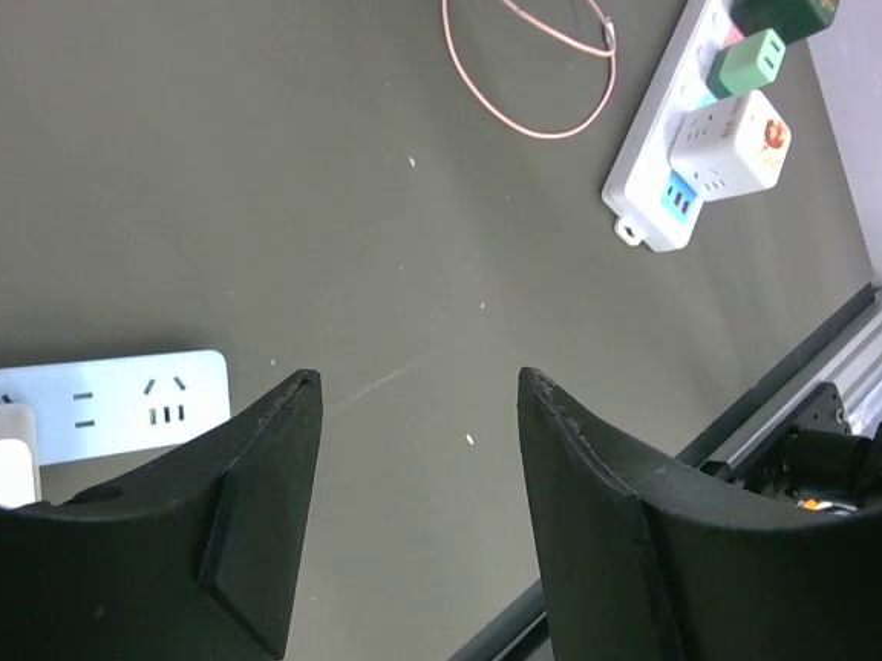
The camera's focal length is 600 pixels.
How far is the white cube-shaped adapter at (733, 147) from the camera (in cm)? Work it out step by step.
True size: about 8.6 cm
Edges: (671, 165), (788, 132)
Size in pixels = sqrt((788 - 671)^2 + (165 - 132)^2) = 122 px
Depth = focal length * true size / size in pixels = 600 * 8.6 / 122 = 42.3 cm
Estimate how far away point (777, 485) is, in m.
0.537
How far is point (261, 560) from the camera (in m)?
0.095
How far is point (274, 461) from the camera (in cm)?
10.3
